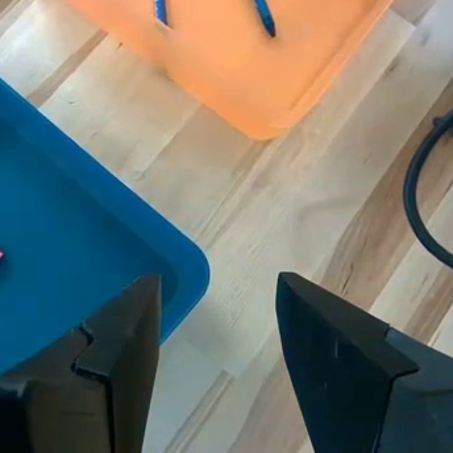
<question>Should the end effector go left or right so it's aligned with the orange bin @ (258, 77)?</question>
<answer>Right</answer>
<question>Distance the end effector must still advance to draw even with the orange bin? Round it.</question>
<answer>24 centimeters</answer>
<question>For the hand to aim right at the orange bin, up or down according to its camera?</question>
<answer>Up</answer>
